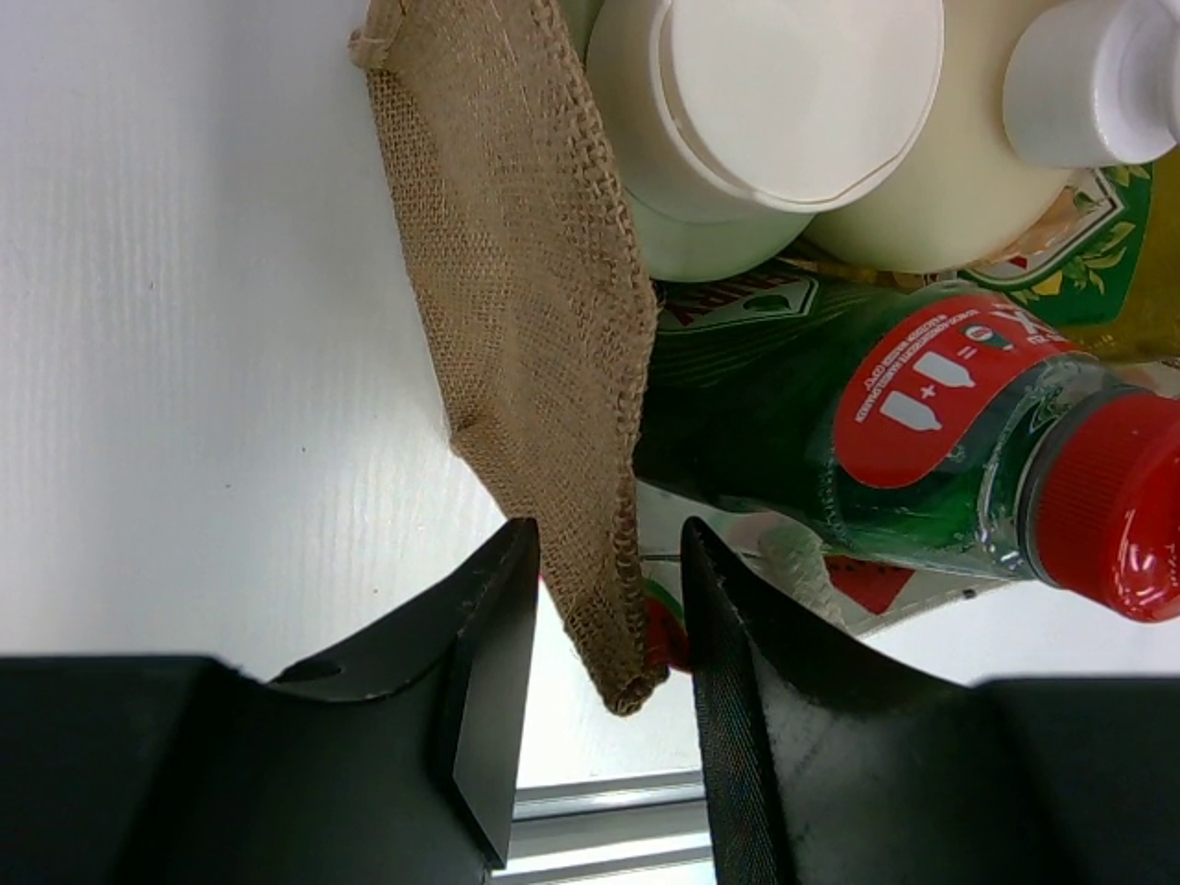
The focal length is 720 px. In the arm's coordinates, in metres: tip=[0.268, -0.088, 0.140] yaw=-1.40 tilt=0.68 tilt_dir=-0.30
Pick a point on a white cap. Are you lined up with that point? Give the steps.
White cap: pixel (1092, 87)
Spot straight below the gripper: (604, 536)
Gap right in the image ~ 0.080 m
Gap up in the image ~ 0.084 m
Image right, in the arm's axes = (cos(yaw), sin(yaw)) = (cos(-1.40), sin(-1.40)) = (0.170, -0.985)
Image up, in the arm's axes = (-sin(yaw), cos(yaw)) = (0.985, 0.170)
Move = gap right * image right + gap up * image up = 0.080 * (0.170, -0.985) + 0.084 * (0.985, 0.170) = (0.096, -0.065) m
Goal = tip + move = (0.268, -0.088) + (0.096, -0.065) = (0.364, -0.153) m
Distance to move = sqrt(0.096**2 + (-0.065)**2) = 0.116 m
Lined up (within 0.02 m)? 0.116 >= 0.02, so no
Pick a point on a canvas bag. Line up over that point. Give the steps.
Canvas bag: pixel (519, 240)
Spot straight below the gripper: (604, 536)
Gap right in the image ~ -0.010 m
Gap up in the image ~ 0.059 m
Image right, in the arm's axes = (cos(yaw), sin(yaw)) = (cos(-1.40), sin(-1.40)) = (0.170, -0.985)
Image up, in the arm's axes = (-sin(yaw), cos(yaw)) = (0.985, 0.170)
Move = gap right * image right + gap up * image up = -0.010 * (0.170, -0.985) + 0.059 * (0.985, 0.170) = (0.056, 0.020) m
Goal = tip + move = (0.268, -0.088) + (0.056, 0.020) = (0.324, -0.068) m
Distance to move = sqrt(0.056**2 + 0.020**2) = 0.059 m
Lined up to begin with (within 0.02 m)? 0.059 >= 0.02, so no
